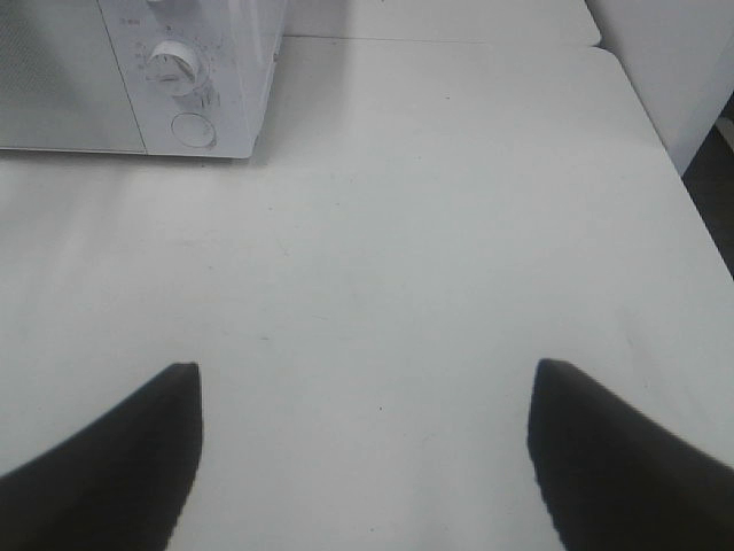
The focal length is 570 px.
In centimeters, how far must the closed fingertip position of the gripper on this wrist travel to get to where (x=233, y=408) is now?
28.0

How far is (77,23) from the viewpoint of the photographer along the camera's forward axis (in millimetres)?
421

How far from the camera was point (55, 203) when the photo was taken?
493 millimetres

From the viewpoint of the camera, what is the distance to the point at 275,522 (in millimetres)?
332

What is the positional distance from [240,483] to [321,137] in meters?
0.337

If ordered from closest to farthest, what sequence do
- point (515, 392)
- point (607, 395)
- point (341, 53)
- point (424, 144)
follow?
point (607, 395)
point (515, 392)
point (424, 144)
point (341, 53)

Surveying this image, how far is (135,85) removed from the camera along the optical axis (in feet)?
1.509

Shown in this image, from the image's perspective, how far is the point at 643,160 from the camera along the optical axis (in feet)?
1.839

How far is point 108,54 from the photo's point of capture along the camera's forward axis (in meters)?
0.440

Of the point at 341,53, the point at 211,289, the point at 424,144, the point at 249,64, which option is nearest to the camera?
the point at 211,289

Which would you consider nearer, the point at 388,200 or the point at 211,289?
the point at 211,289

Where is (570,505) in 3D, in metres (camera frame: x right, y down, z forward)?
(0.036, 0.045, 0.103)

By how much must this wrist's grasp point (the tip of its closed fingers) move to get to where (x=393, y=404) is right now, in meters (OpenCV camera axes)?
(0.018, 0.069, 0.260)

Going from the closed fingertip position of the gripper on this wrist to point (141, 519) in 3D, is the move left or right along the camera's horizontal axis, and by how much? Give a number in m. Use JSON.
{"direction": "left", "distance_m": 0.035}

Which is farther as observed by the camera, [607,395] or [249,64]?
[249,64]

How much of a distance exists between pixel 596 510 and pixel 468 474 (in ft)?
0.909

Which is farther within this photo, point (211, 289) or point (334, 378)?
point (211, 289)

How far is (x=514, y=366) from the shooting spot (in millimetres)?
403

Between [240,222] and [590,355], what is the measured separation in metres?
0.294

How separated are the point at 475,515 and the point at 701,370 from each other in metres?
0.200

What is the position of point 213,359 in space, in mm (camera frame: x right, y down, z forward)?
(-106, 74, 399)

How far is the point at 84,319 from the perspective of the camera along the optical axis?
0.417 meters

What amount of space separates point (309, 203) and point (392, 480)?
0.247 meters

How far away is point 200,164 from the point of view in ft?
1.746

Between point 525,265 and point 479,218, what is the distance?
6.1 centimetres

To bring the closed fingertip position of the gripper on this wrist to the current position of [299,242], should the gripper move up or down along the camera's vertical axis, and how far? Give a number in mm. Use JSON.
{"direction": "up", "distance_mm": 40}

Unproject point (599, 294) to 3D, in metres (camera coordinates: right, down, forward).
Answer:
(0.181, 0.032, 0.449)
